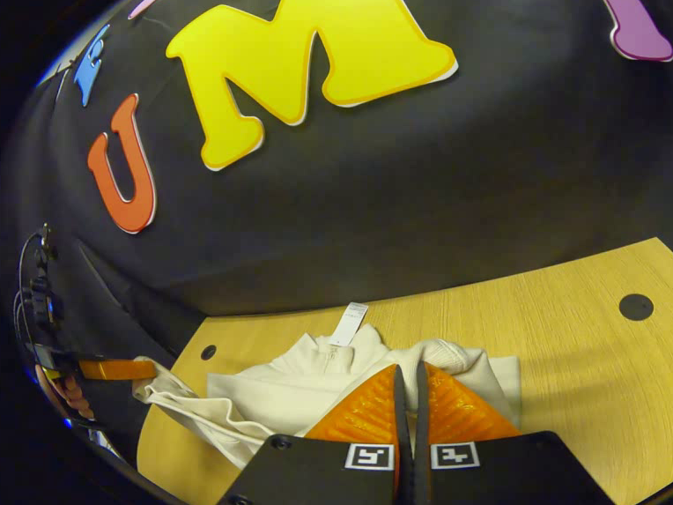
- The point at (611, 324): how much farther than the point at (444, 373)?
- Looks like 0.098m.
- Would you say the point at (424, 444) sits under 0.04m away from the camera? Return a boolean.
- false
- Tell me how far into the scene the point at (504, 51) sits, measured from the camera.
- The depth is 0.189m.
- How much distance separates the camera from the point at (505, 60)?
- Roughly 0.195m from the viewpoint.
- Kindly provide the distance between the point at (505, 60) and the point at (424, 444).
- Around 0.366m.
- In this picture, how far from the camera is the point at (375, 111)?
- About 0.283m.
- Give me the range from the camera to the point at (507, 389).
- Roughly 0.242m from the viewpoint.
